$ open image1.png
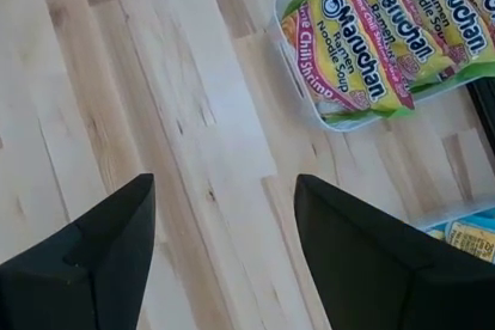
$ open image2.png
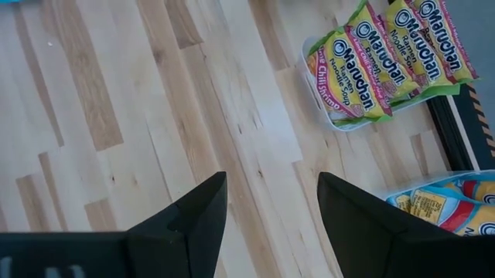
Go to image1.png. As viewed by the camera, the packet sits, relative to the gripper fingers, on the right.
